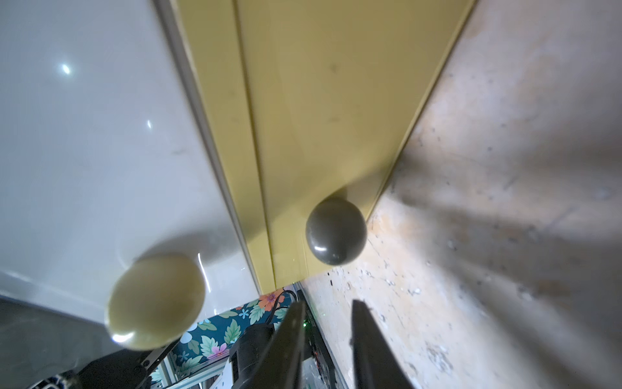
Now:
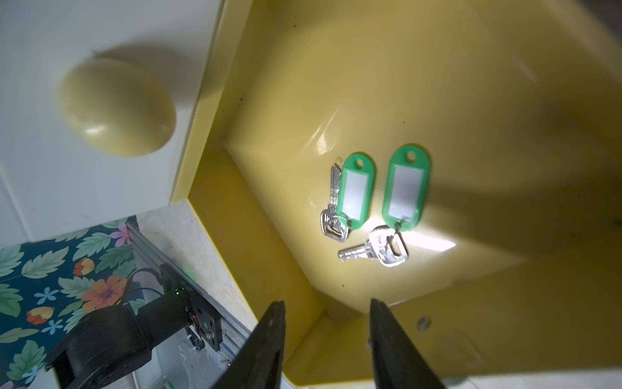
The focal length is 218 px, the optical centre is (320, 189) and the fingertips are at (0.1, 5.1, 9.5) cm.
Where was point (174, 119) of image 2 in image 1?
[203, 282]
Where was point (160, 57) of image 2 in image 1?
[188, 238]
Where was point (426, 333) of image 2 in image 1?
out of view
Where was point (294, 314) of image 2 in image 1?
out of view
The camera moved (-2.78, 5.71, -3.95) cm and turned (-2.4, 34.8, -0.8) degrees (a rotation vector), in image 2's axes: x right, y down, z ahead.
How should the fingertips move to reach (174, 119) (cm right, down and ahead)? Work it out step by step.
Same point in image 1: (203, 282)
Lens distortion: small
Corrected for the turn = (203, 282) rotated by (2.4, -34.8, 0.8) degrees = (-101, 347)
Shift in x = -101 - 174 = -275 px
Pixels from centre = -101 - 320 = -421 px
Depth = (focal length · move right - pixels from centre · move ahead) / shift = (218 · (-2.78) - (-421) · (-3.95)) / (-275) = (-606.04 - 1662.95) / (-275) = -2268.99 / (-275) = 8.3 cm
Right of the camera ≈ -5.6 cm
Down from the camera ≈ -2.5 cm
From the fingertips = (right, down, depth) - fingertips = (-5.6, -2.5, 8.3) - (0.1, 5.1, 9.5) = (-5.7, -7.6, -1.2) cm
Between the fingers? no
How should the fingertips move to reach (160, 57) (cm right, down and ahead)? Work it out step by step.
Same point in image 1: (188, 238)
Lens distortion: small
Corrected for the turn = (188, 238) rotated by (2.4, -34.8, 0.8) degrees = (-165, 271)
Shift in x = -165 - 160 = -325 px
Pixels from centre = -165 - 320 = -485 px
Depth = (focal length · move right - pixels from centre · move ahead) / shift = (218 · (-2.78) - (-485) · (-3.95)) / (-325) = (-606.04 - 1915.75) / (-325) = -2521.79 / (-325) = 7.8 cm
Right of the camera ≈ -5.7 cm
Down from the camera ≈ -4.4 cm
From the fingertips = (right, down, depth) - fingertips = (-5.7, -4.4, 7.8) - (0.1, 5.1, 9.5) = (-5.8, -9.5, -1.7) cm
Between the fingers? no
